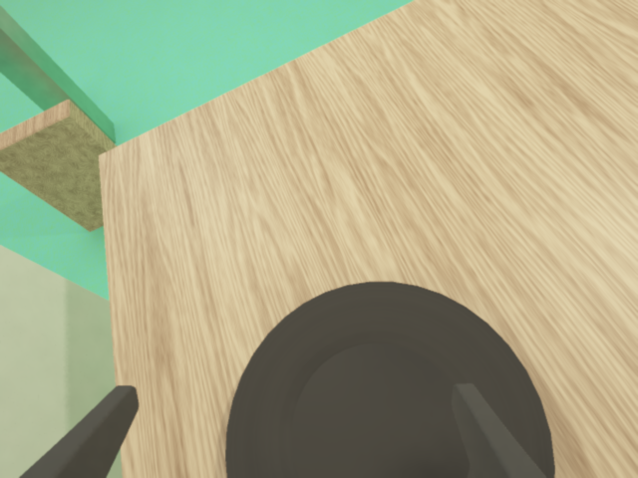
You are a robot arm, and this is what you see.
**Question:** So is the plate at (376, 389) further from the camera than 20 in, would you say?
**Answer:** no

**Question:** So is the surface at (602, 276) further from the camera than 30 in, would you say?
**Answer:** no

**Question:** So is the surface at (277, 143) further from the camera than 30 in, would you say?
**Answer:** no

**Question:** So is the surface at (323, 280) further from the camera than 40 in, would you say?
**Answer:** no

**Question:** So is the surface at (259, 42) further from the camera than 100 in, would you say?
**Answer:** no

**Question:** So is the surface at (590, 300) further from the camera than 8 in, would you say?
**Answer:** yes

